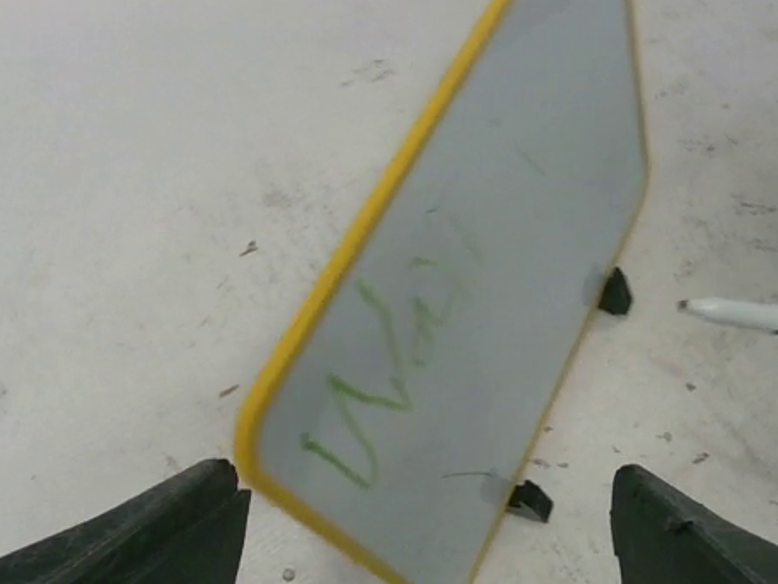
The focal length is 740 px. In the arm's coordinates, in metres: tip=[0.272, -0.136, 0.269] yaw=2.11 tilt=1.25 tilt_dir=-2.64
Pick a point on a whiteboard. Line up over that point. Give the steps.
Whiteboard: pixel (400, 400)
Spot straight below the gripper: (391, 578)
Gap right in the image ≈ -0.001 m
Gap up in the image ≈ 0.060 m
Image right, in the arm's axes = (cos(yaw), sin(yaw)) = (cos(2.11), sin(2.11)) = (-0.513, 0.858)
Image up, in the arm's axes = (-sin(yaw), cos(yaw)) = (-0.858, -0.513)
Move = gap right × image right + gap up × image up = -0.001 × (-0.513, 0.858) + 0.060 × (-0.858, -0.513) = (-0.051, -0.032) m
New position = tip + move = (0.272, -0.136) + (-0.051, -0.032) = (0.221, -0.168) m
Length of the move = √((-0.051)² + (-0.032)²) = 0.060 m
Lined up before the move (within 0.02 m)? 0.060 ≥ 0.02, so no
